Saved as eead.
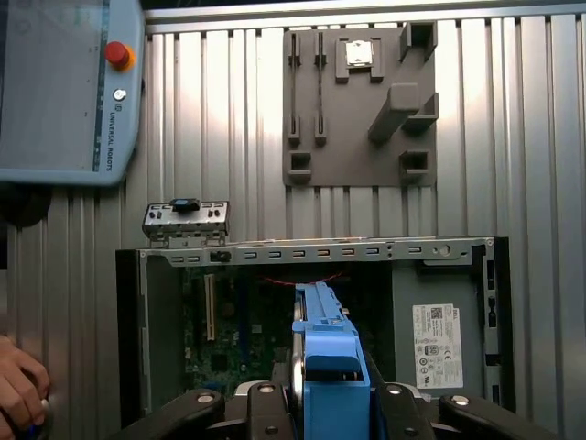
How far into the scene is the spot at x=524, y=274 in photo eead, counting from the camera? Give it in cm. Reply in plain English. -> Judging by eye, the spot at x=524, y=274 in photo eead is 48.2 centimetres from the camera.
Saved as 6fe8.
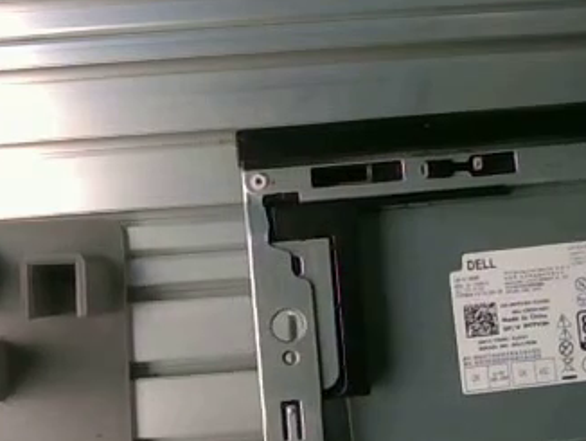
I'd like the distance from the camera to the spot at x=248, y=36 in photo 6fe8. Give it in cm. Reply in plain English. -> The spot at x=248, y=36 in photo 6fe8 lies at roughly 38.1 centimetres from the camera.
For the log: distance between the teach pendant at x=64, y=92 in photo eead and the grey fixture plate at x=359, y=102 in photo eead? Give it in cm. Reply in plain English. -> The segment joining the teach pendant at x=64, y=92 in photo eead and the grey fixture plate at x=359, y=102 in photo eead has a length of 40.6 centimetres.
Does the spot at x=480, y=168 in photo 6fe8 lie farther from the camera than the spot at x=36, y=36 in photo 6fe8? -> No.
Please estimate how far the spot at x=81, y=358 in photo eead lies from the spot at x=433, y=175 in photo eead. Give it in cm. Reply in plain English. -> distance from the spot at x=81, y=358 in photo eead to the spot at x=433, y=175 in photo eead is roughly 55.8 centimetres
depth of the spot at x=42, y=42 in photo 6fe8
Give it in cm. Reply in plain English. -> The camera's distance to the spot at x=42, y=42 in photo 6fe8 comes out to 37.9 centimetres.
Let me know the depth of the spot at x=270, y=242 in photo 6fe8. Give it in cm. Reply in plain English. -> The distance from the camera to the spot at x=270, y=242 in photo 6fe8 is 20.3 centimetres.
